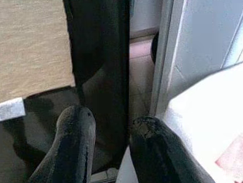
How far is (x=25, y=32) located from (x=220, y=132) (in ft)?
1.072

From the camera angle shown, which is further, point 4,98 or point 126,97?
point 126,97

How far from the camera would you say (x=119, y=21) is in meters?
0.476

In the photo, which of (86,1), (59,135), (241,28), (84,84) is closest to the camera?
(59,135)

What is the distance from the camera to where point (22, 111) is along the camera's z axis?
0.519m

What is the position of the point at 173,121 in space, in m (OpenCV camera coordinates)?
(0.059, 0.035, 0.302)

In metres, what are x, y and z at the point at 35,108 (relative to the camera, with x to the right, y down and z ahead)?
(-0.189, 0.036, 0.536)

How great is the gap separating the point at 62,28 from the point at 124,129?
1.354 ft

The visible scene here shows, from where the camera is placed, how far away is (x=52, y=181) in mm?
59

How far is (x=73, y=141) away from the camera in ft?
0.233

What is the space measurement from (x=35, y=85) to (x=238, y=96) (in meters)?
0.351

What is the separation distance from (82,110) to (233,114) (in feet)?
0.880

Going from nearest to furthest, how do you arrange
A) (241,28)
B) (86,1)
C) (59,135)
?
(59,135), (241,28), (86,1)

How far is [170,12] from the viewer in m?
0.442

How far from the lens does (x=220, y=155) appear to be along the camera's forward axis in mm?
305

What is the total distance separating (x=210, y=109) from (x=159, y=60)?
21.9 cm

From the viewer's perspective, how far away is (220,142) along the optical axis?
1.002ft

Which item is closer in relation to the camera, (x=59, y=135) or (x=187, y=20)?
(x=59, y=135)

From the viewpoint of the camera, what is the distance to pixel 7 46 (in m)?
0.415

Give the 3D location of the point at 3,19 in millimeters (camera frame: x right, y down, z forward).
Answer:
(-186, -113, 384)

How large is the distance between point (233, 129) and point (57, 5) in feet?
1.010

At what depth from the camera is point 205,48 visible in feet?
1.316

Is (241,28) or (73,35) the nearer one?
(241,28)
